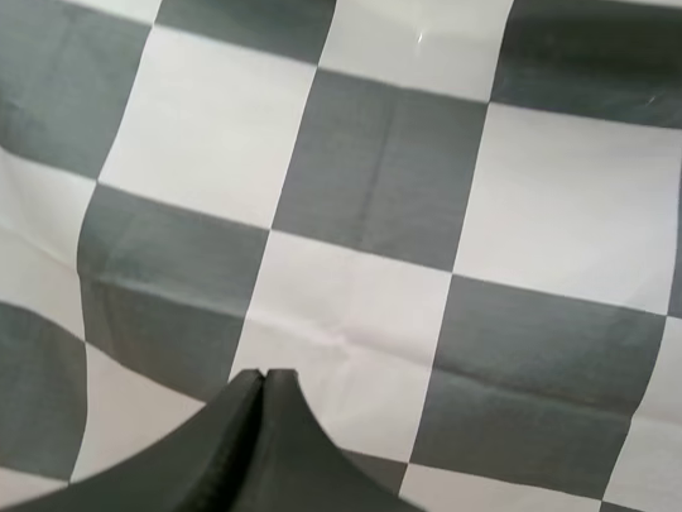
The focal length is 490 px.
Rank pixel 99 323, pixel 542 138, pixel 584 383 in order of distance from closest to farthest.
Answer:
pixel 584 383, pixel 542 138, pixel 99 323

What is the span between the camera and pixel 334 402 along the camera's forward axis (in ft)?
1.284

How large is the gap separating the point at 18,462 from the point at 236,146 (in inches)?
15.29

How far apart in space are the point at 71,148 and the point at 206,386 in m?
0.240

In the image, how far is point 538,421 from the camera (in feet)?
1.253

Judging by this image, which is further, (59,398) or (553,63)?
(59,398)

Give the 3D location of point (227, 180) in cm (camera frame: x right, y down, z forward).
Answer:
(-9.5, -6.4, 41.0)

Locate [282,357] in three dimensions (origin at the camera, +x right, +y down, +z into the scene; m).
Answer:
(-0.048, 0.082, 0.394)

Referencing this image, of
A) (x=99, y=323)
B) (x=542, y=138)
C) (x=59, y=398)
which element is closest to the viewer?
(x=542, y=138)

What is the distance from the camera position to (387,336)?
392 mm

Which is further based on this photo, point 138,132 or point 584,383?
point 138,132

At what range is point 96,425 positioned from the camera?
461 millimetres

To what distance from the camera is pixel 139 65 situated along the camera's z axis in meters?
0.418

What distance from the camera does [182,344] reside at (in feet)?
1.344

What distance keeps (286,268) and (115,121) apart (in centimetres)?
19.8

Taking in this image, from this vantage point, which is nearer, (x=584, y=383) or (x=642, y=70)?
(x=584, y=383)

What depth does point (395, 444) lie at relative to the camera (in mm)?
390

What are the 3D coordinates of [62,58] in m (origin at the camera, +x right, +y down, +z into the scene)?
(-0.246, -0.175, 0.421)

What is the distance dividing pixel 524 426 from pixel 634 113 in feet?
0.874

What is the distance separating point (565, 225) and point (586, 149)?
0.066 metres

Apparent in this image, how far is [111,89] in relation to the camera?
1.372ft

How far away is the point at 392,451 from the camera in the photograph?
1.284 ft

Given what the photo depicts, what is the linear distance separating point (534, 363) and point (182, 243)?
0.979ft
